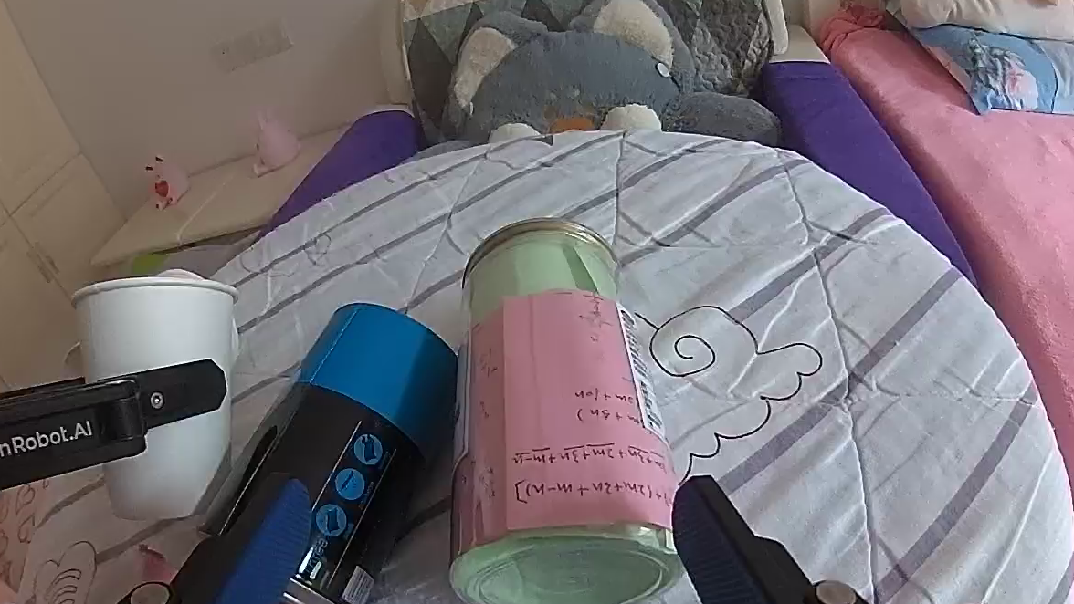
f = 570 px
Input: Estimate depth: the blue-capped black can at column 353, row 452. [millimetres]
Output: Around 178 millimetres.
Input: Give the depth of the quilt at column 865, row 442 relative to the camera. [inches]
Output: That's 6.6 inches.
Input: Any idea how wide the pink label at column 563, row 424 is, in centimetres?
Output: roughly 5.5 centimetres
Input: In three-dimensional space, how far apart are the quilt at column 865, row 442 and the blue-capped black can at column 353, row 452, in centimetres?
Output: I get 18.0 centimetres.
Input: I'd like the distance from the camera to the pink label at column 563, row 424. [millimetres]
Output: The depth is 145 millimetres.
